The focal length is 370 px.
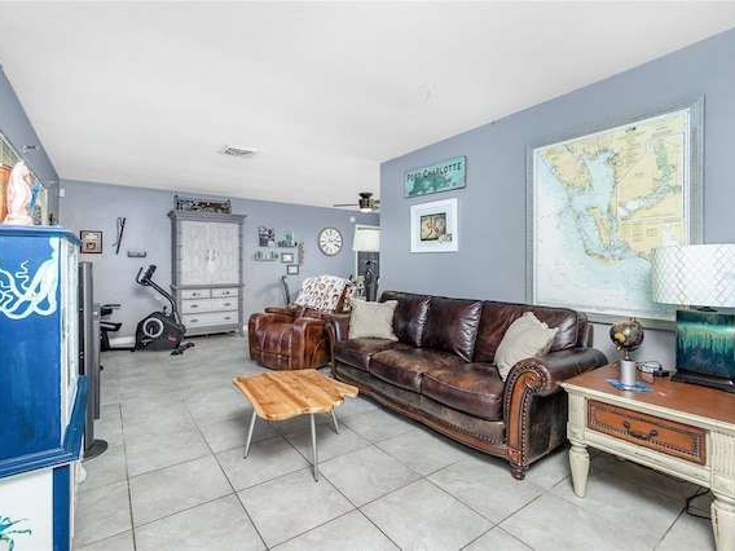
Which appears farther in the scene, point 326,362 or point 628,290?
point 326,362

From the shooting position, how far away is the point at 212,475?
2.07 m

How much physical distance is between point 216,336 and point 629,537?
5.78 meters

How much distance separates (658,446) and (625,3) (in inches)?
82.4

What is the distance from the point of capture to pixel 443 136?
3.66 metres

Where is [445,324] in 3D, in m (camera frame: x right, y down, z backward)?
(0.66, 0.41, -3.16)

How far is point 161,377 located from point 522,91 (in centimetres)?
431

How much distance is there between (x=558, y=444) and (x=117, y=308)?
598cm

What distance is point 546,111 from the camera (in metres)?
2.93

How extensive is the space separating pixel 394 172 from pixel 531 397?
3.07 metres

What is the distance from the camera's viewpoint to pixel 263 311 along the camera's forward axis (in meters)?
6.91

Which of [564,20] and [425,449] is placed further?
[425,449]

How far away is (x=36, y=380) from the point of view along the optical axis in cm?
115

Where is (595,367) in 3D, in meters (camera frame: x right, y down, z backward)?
(1.42, 0.58, -2.36)

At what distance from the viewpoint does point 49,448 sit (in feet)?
3.87

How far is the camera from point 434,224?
386 cm

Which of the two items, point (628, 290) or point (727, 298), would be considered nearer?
point (727, 298)

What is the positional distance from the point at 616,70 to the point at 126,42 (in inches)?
119

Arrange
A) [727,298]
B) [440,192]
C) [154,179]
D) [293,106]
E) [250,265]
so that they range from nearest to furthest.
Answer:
[727,298]
[293,106]
[440,192]
[154,179]
[250,265]

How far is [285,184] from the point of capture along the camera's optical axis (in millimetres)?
5660

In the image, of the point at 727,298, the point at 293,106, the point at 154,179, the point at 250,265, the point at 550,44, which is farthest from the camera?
the point at 250,265

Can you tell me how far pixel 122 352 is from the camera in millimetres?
5118

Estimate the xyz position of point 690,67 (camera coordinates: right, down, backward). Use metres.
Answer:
(1.89, -1.22, -2.23)
